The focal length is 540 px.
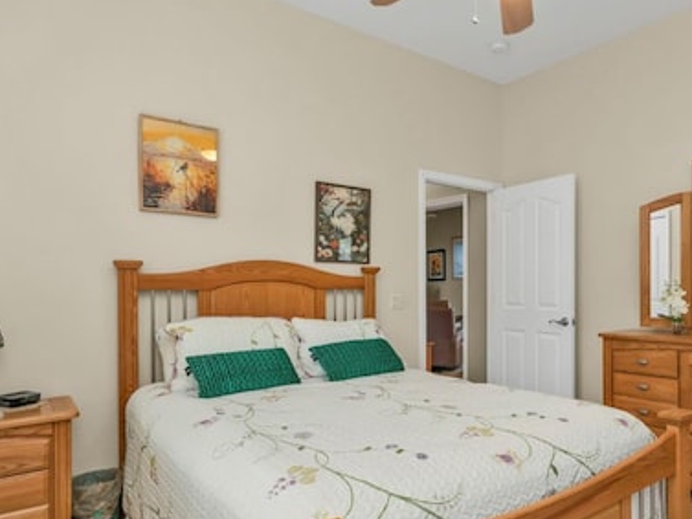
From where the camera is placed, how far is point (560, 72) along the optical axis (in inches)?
166

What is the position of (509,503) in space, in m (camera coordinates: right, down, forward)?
(0.45, 0.68, 1.40)

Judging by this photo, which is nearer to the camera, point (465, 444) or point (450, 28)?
point (465, 444)

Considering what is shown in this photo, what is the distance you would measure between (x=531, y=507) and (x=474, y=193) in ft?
13.2

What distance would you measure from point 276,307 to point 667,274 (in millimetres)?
2561

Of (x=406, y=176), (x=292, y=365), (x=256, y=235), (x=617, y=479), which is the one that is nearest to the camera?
(x=617, y=479)

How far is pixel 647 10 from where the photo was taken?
3431 mm

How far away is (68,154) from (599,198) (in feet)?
11.2

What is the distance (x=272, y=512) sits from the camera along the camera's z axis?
4.14 ft

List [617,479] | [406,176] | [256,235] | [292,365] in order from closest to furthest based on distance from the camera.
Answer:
[617,479], [292,365], [256,235], [406,176]

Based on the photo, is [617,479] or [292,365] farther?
[292,365]

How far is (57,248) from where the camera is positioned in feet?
9.35

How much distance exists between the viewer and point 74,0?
118 inches

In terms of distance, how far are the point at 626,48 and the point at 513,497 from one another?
3.57 m

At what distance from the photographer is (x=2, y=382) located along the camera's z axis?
8.78 feet

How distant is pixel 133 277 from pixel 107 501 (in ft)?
3.63

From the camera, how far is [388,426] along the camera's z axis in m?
1.85

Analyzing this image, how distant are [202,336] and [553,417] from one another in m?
1.76

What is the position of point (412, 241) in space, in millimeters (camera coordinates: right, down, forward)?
(521, -132, 4094)

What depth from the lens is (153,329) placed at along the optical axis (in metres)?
3.06

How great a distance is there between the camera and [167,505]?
1.87m

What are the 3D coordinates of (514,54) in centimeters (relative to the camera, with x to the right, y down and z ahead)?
(131, -157, 412)
